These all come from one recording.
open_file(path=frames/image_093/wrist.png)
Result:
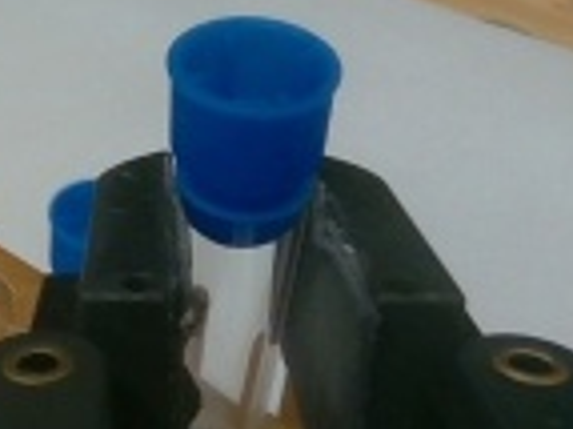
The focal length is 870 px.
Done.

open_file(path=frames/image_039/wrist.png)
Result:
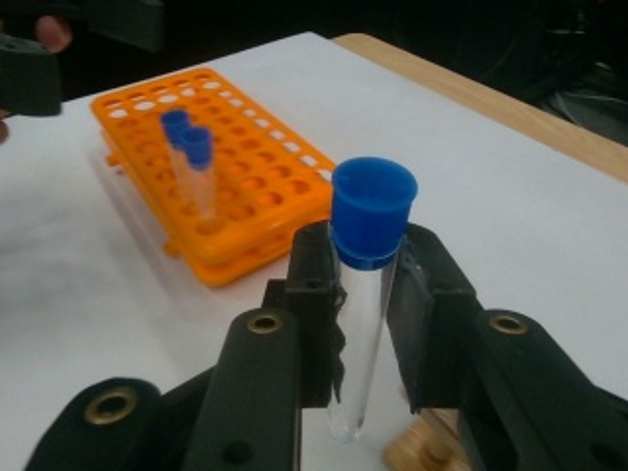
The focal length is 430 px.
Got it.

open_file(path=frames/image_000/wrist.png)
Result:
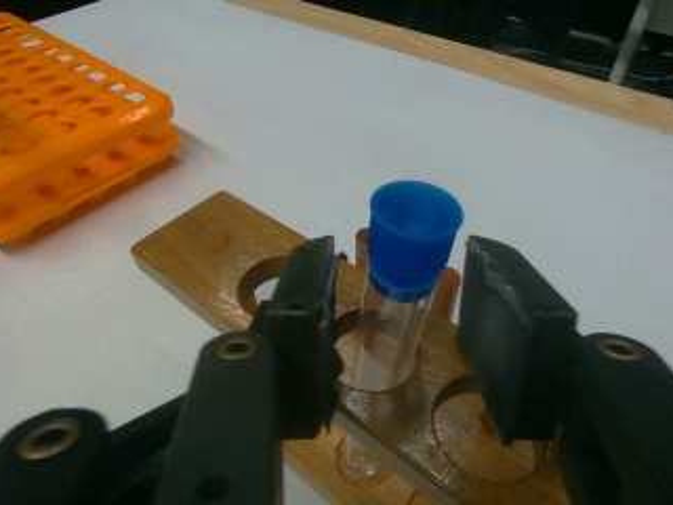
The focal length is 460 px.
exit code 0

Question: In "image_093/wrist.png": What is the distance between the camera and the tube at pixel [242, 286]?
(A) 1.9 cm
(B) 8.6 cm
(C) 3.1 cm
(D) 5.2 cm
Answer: B

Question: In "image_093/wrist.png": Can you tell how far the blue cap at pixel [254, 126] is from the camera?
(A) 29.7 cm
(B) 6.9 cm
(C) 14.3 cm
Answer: B

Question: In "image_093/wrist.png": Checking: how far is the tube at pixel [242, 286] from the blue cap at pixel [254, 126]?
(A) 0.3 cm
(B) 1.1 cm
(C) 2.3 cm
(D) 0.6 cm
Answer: C

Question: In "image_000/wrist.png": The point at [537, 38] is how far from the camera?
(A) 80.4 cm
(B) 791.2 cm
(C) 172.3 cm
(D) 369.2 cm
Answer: C

